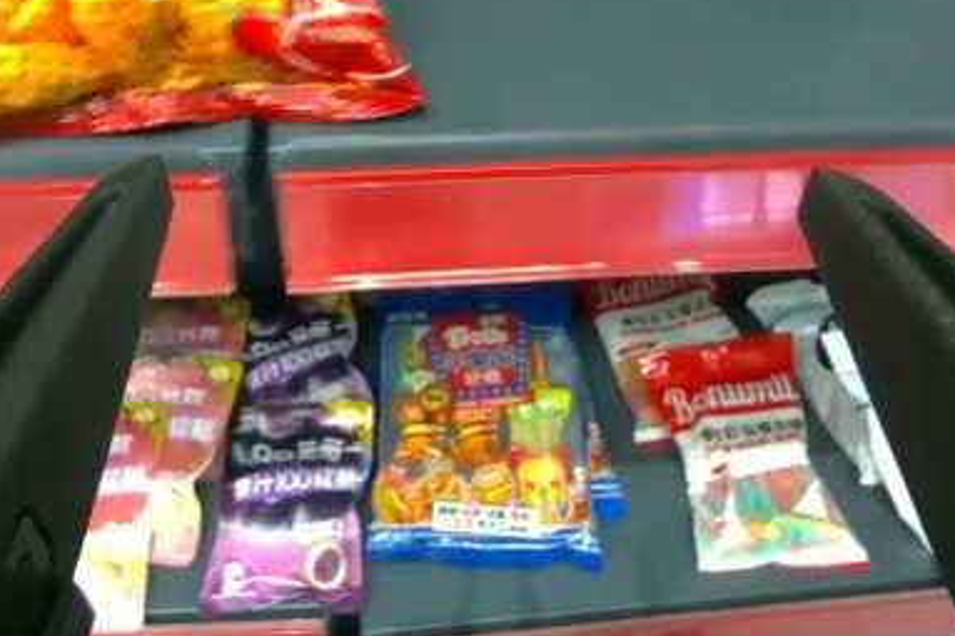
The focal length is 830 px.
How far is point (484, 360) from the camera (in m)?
0.636
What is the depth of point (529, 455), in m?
0.590
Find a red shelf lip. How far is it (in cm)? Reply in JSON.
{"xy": [427, 225], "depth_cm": 26.1}
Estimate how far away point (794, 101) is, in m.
0.280
